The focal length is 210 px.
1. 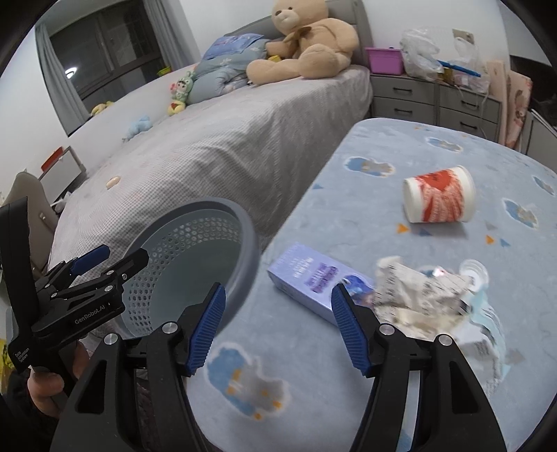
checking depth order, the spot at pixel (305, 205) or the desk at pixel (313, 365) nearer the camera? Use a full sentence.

Comparing how far the spot at pixel (305, 205) and the desk at pixel (313, 365) are from the camera, the nearer is the desk at pixel (313, 365).

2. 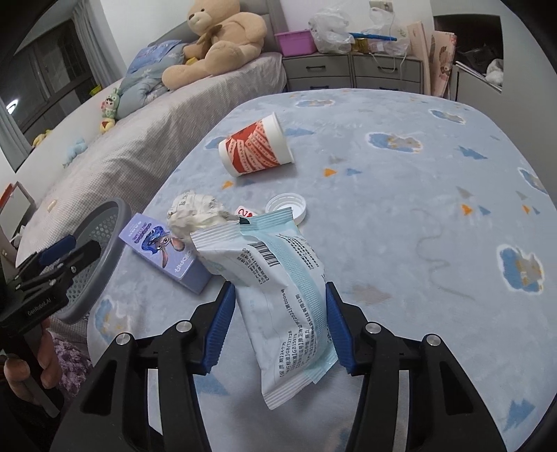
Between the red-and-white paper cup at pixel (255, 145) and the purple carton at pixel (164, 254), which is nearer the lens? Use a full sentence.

The nearer to the camera, of the purple carton at pixel (164, 254) and the red-and-white paper cup at pixel (255, 145), is the purple carton.

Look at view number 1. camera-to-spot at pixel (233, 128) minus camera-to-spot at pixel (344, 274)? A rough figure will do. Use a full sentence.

The spot at pixel (233, 128) is more remote from the camera than the spot at pixel (344, 274) by 0.32 m.

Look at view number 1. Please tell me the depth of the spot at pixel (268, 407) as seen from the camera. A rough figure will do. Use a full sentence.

In camera coordinates, the spot at pixel (268, 407) has a depth of 0.14 m.

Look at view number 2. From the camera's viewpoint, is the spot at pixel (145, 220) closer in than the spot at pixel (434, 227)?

no

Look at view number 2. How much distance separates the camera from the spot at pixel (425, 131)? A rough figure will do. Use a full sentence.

The camera depth at the spot at pixel (425, 131) is 0.26 m.

